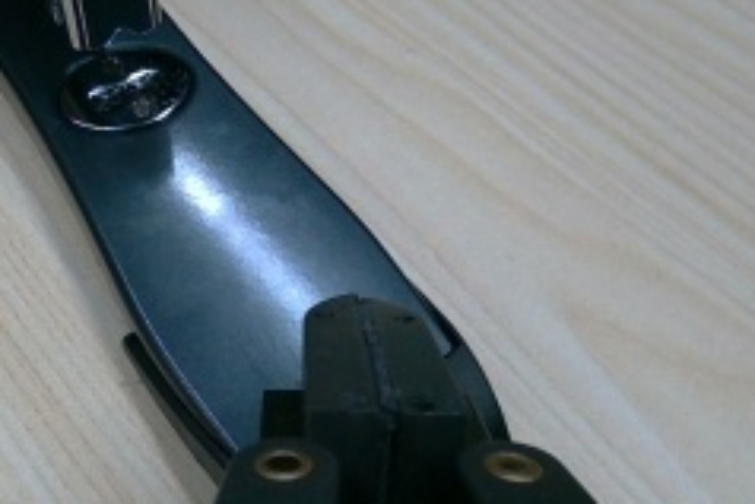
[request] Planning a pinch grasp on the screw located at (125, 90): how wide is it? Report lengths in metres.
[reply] 0.027 m
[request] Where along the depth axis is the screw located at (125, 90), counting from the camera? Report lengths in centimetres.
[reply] 14.7 cm
